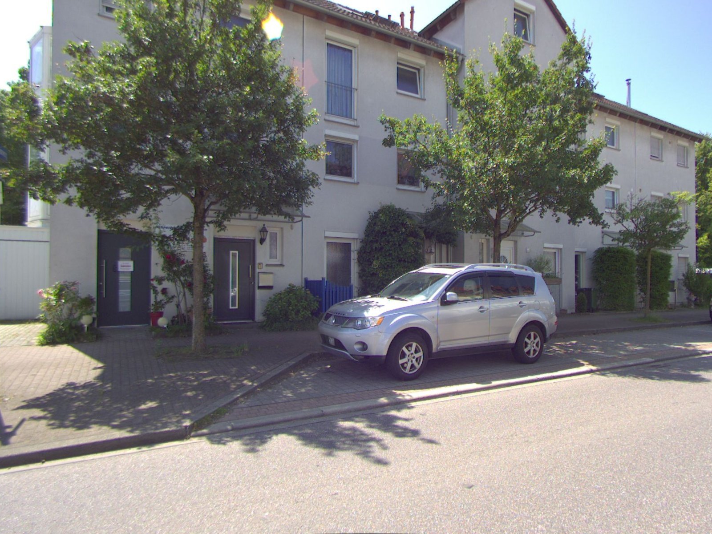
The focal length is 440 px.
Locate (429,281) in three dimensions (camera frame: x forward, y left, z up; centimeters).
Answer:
(844, -142, -26)

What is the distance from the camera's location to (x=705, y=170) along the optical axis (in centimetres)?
3660

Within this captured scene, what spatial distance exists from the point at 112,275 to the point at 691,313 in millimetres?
18082

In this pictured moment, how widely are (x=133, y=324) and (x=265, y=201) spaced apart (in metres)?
4.68

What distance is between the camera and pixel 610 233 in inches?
709

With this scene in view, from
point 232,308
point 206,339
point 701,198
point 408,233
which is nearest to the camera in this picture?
point 206,339

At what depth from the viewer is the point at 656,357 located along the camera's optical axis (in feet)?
27.8

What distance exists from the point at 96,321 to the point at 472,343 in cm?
804

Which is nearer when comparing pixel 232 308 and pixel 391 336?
pixel 391 336

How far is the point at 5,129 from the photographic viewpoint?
6.13m

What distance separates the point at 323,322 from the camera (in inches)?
261

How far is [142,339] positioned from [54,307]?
2345mm

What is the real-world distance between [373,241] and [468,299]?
5248 millimetres

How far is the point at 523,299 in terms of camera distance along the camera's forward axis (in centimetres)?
759

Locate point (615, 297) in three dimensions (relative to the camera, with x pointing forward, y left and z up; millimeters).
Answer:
(16799, -10153, -1161)

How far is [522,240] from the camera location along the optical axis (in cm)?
1537

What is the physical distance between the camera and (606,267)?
17.0 metres

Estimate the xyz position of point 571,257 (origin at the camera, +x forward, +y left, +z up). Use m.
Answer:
(16.60, -8.28, 0.36)

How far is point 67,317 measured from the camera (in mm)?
8482

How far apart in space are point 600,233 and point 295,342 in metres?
15.7

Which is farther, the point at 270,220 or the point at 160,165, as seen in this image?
the point at 270,220

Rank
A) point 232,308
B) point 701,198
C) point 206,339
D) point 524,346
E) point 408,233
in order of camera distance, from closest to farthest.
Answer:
point 524,346
point 206,339
point 232,308
point 408,233
point 701,198

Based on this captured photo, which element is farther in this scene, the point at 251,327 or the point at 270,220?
the point at 270,220
